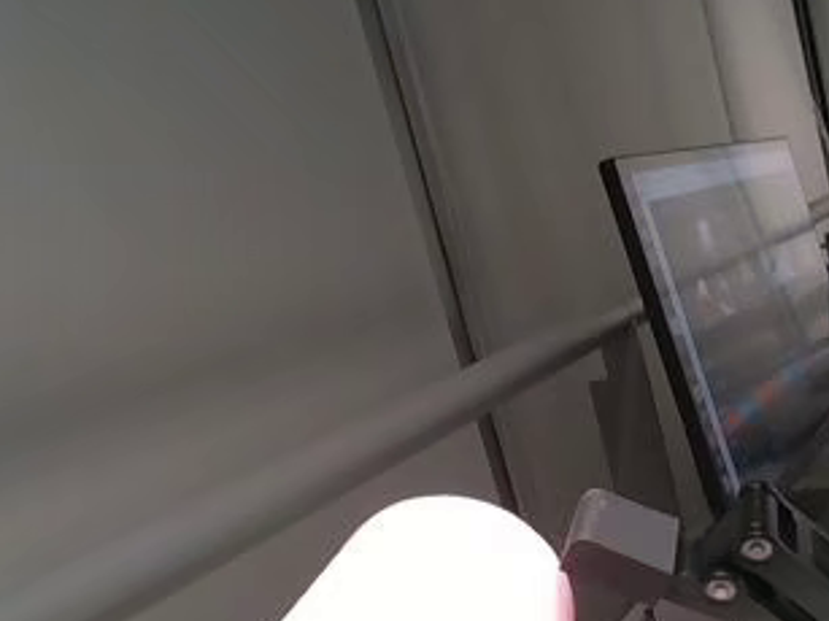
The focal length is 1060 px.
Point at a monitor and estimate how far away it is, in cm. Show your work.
Location: (725, 252)
Edges: (692, 149), (798, 478)
Size in the image = √((798 - 692)² + (478 - 149)²) = 346 px
Physical size ≈ 36.8 cm
Depth = focal length · physical size / size in the image = 1060 · 36.8 / 346 = 112.7 cm
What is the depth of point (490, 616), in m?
0.177
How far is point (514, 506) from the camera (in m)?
1.416
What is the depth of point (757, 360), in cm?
112.1
